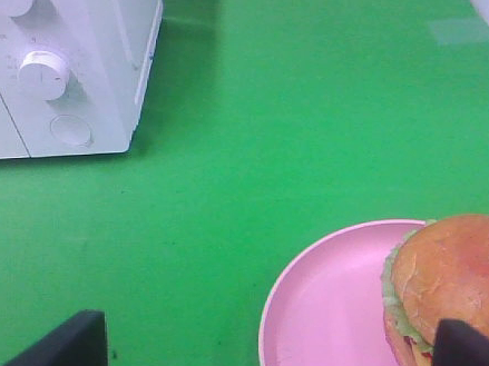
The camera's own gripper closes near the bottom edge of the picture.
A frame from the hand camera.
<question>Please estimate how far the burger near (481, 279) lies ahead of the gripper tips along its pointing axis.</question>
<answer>17.4 cm</answer>
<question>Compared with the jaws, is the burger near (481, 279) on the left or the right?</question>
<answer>right</answer>
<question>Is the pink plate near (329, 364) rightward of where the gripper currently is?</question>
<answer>yes</answer>
